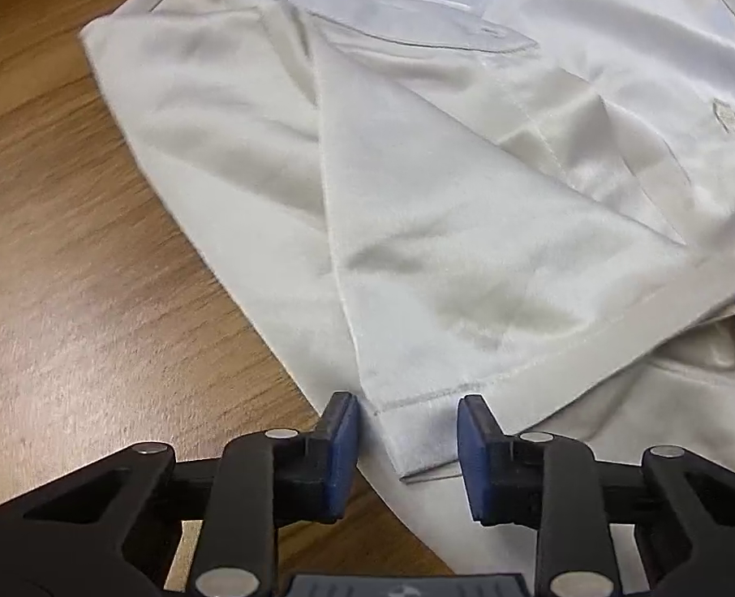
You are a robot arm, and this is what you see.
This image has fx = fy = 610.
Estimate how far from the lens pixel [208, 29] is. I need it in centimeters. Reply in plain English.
Pixel [208, 29] lies at roughly 19.6 cm from the camera.
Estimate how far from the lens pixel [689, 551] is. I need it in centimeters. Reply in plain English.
Pixel [689, 551] lies at roughly 6.5 cm from the camera.
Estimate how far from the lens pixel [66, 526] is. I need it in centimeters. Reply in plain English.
Pixel [66, 526] lies at roughly 7.0 cm from the camera.
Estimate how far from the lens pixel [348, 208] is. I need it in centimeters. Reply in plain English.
Pixel [348, 208] lies at roughly 17.7 cm from the camera.
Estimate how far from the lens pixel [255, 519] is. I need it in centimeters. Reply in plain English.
Pixel [255, 519] lies at roughly 7.7 cm from the camera.
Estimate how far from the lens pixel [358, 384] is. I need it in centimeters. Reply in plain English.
Pixel [358, 384] lies at roughly 16.2 cm from the camera.
